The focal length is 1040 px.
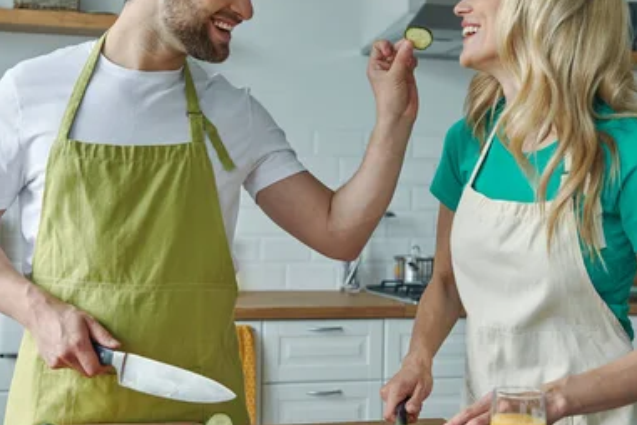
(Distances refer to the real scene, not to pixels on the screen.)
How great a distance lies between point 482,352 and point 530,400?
2.01 ft

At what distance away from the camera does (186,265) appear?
6.55ft

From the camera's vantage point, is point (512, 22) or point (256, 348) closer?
point (512, 22)

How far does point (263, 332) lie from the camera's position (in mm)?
3728

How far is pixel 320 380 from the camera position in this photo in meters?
3.79

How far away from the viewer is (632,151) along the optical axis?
185 cm

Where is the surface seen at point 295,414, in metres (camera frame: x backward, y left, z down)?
(-3.78, 0.09, 0.73)

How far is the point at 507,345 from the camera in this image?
6.54 ft

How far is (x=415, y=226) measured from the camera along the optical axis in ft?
15.4

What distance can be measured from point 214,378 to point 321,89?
2716mm

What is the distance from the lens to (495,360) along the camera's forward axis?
201 cm

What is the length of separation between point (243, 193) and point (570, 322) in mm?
2686

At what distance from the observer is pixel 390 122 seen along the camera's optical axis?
203 cm

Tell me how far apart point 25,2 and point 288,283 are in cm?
159

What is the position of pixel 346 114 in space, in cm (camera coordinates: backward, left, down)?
(-460, -13, -43)

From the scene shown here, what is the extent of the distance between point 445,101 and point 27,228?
297 cm

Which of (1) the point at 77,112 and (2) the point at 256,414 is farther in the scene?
(2) the point at 256,414

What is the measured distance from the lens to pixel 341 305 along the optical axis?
151 inches

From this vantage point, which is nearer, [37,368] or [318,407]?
[37,368]

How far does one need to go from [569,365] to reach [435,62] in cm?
294

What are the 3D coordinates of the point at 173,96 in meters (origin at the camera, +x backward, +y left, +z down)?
(-2.11, 0.30, -0.24)
